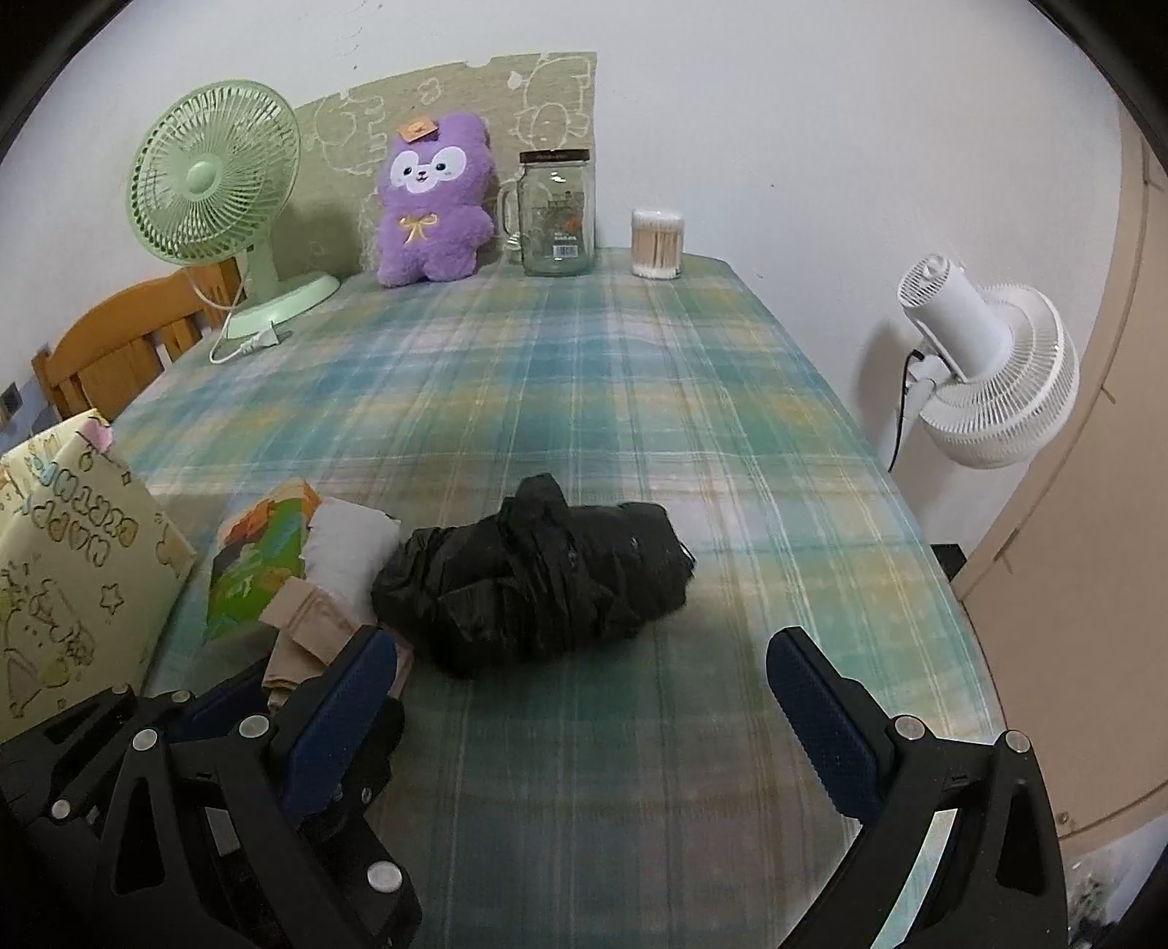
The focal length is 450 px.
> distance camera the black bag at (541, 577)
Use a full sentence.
As far as I can tell, the black bag at (541, 577) is 0.127 m from the camera.
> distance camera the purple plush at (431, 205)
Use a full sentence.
As far as I can tell, the purple plush at (431, 205) is 0.382 m from the camera.
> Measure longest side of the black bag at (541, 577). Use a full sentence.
At its longest, the black bag at (541, 577) measures roughly 0.094 m.
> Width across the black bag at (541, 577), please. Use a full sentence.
The real width of the black bag at (541, 577) is roughly 0.049 m.
